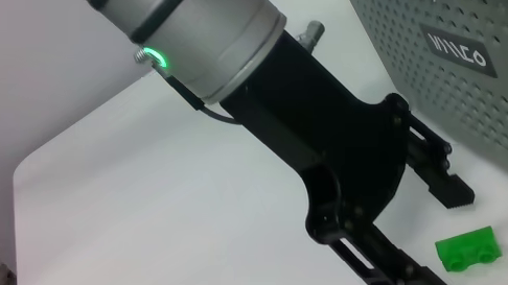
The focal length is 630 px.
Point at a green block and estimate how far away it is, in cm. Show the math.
Position in the image: (476, 247)
Edge pixels: (440, 259), (496, 243)
Size in pixels = sqrt((496 - 440)^2 + (259 - 243)^2) = 58 px
Real size ≈ 3.1 cm
Distance = focal length * real size / size in pixels = 630 * 3.1 / 58 = 33.7 cm
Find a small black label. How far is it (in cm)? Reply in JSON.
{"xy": [468, 52], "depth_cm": 31.7}
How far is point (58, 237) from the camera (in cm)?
58.0
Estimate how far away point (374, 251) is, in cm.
29.3
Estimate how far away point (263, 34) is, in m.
0.274
